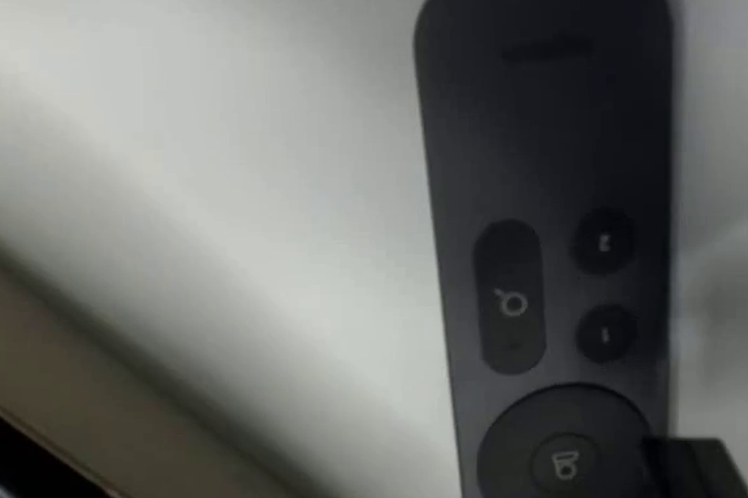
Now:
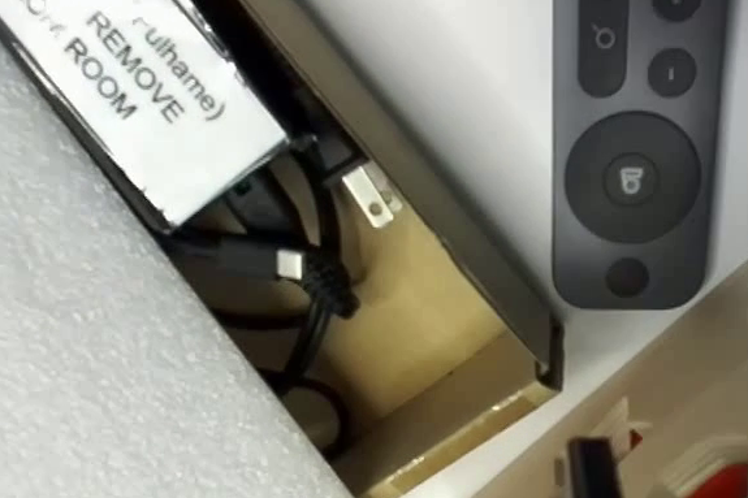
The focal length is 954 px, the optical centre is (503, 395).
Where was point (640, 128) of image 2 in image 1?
[572, 403]
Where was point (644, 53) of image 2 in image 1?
[568, 315]
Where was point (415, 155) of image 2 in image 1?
[271, 486]
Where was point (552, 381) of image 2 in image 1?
out of view
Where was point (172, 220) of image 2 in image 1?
out of view
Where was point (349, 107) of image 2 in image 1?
[169, 478]
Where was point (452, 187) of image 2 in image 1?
out of view
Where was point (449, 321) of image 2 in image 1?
out of view
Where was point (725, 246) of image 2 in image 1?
out of view
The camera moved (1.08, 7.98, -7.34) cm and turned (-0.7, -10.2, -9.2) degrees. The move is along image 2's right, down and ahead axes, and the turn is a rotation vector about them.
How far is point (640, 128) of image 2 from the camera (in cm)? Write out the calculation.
Match in image 1: (572, 403)
Lens distortion: small
Without the rotation = (572, 403) rotated by (0.7, 10.2, 9.2) degrees = (745, 417)
Parallax in y = 417 - 128 = 289 px
Pixels from centre = 417 - 395 = 22 px
Depth = (focal length * move down - pixels from centre * move ahead) / parallax = (954 * 7.98 - 22 * (-7.34)) / 289 = (7612.92 - (-161.48)) / 289 = 7774.4 / 289 = 26.9 cm
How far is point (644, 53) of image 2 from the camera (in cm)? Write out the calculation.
Match in image 1: (568, 315)
Lens distortion: small
Without the rotation = (568, 315) rotated by (0.7, 10.2, 9.2) degrees = (755, 326)
Parallax in y = 326 - 53 = 273 px
Pixels from centre = 326 - 395 = -69 px
Depth = (focal length * move down - pixels from centre * move ahead) / parallax = (954 * 7.98 - (-69) * (-7.34)) / 273 = (7612.92 - 506.46) / 273 = 7106.46 / 273 = 26.0 cm
